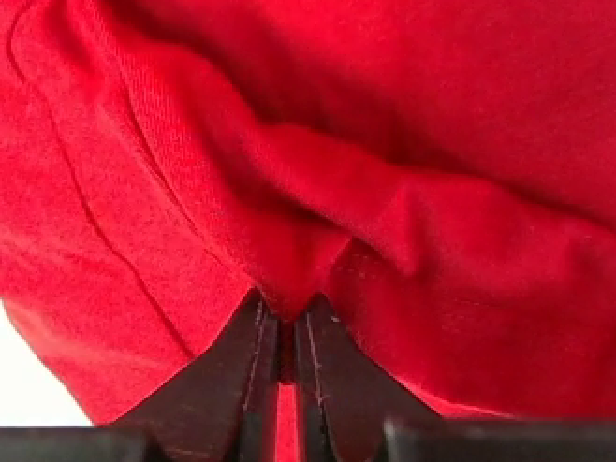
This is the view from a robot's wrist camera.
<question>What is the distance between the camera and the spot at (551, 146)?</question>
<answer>16.1 cm</answer>
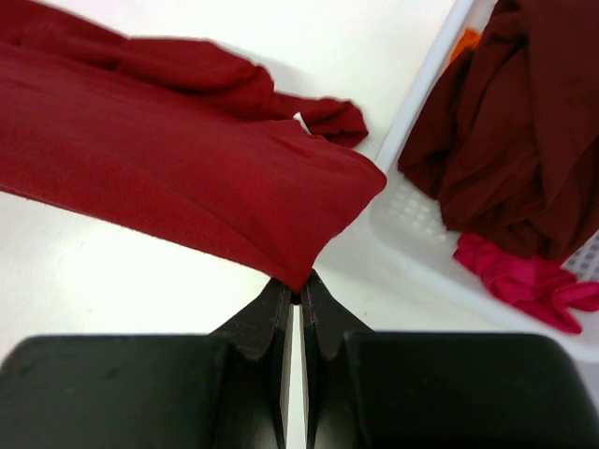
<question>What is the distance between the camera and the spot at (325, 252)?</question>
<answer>40.7 cm</answer>
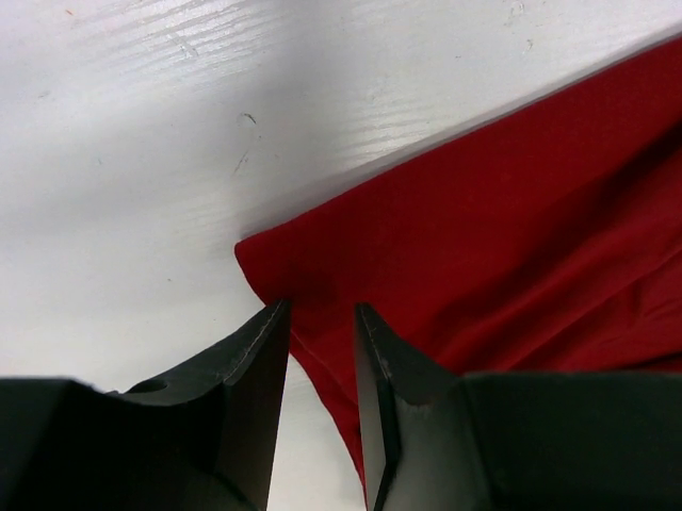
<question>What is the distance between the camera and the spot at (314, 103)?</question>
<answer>13.5 cm</answer>
